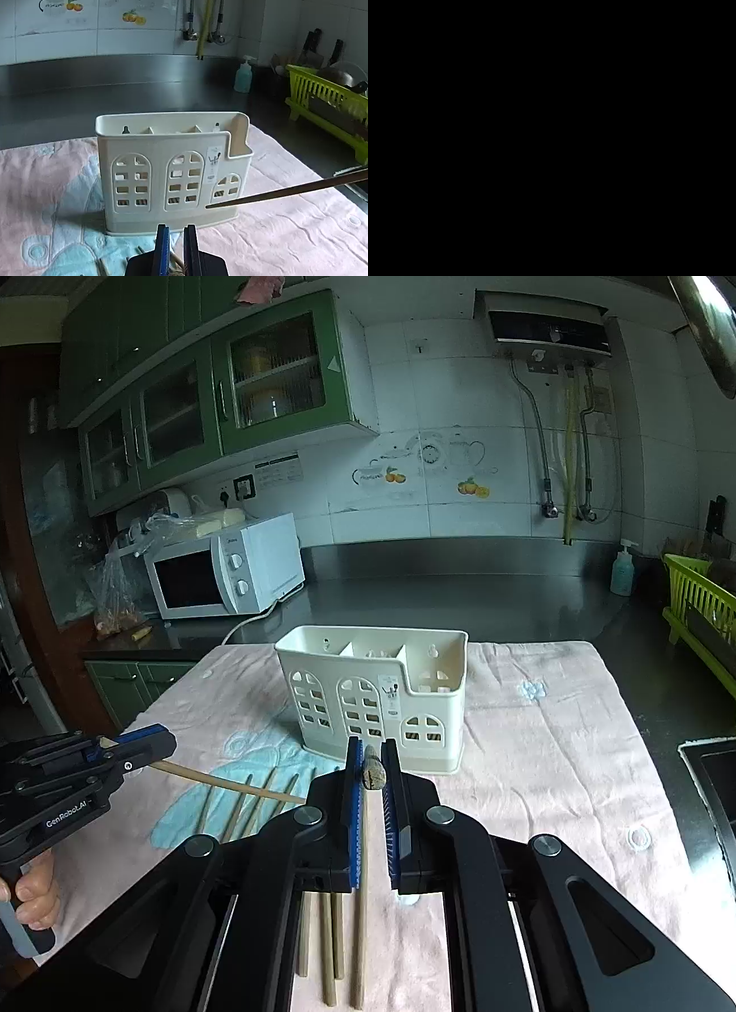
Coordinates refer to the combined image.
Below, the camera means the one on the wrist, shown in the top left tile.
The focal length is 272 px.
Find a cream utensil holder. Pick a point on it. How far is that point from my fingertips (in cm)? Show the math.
Where the fingertips would meet: pixel (177, 234), depth ≈ 13.1 cm
Cream utensil holder: pixel (171, 173), depth ≈ 30.9 cm
Forward = object depth - fingertip depth = 30.9 - 13.1 = 17.8 cm
Right of the fingertips ≈ -0.7 cm
Down from the fingertips ≈ -2.5 cm
Straight-line distance = sqrt(forward^2 + right^2 + down^2) = sqrt(17.8^2 + (-0.7)^2 + (-2.5)^2) = 18.0 cm
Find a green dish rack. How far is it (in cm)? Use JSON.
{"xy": [351, 109], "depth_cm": 63.5}
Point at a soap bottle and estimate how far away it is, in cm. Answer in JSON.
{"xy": [244, 76], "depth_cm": 107.2}
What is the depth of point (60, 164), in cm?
47.2
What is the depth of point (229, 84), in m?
1.214
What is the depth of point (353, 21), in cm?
80.5
